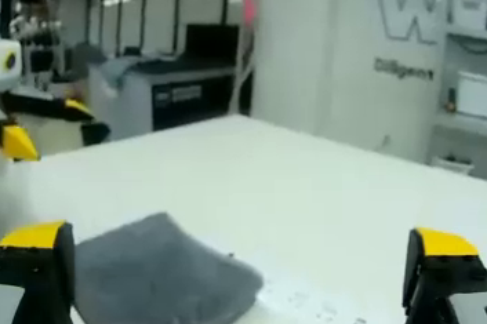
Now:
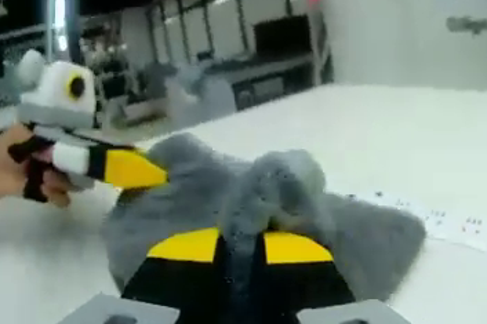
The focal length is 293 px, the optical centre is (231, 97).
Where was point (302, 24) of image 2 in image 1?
[233, 35]
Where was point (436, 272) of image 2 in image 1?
out of view
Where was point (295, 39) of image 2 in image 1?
[223, 49]
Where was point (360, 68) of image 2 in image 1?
[278, 90]
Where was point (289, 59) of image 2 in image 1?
[212, 69]
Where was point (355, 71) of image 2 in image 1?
[272, 92]
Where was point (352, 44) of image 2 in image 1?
[276, 65]
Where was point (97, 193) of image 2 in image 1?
[10, 206]
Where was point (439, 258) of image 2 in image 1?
[256, 320]
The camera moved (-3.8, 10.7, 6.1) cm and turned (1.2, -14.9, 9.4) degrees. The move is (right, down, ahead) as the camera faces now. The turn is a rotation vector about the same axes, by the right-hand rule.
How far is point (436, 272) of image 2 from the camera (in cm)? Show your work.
Match in image 1: out of view, so can't triangulate
Depth by eye ~ 15.2 cm
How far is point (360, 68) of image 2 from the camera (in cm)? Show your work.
Match in image 1: (278, 90)
Lens distortion: too large to triangulate
Depth by eye ~ 235.4 cm
